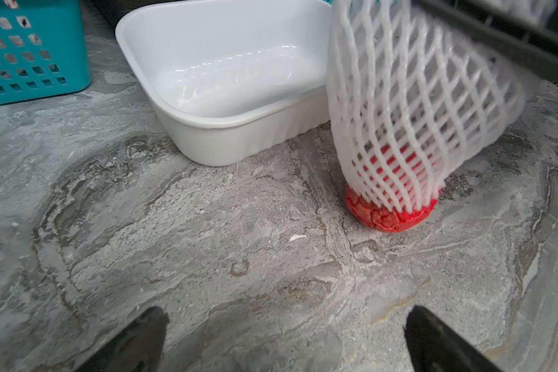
side offset from the gripper to the white tub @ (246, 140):
Left by 0.03 m.
distance, fingertips to the apple:
0.13 m.
fingertips to the white tub along approach axis:
0.13 m.
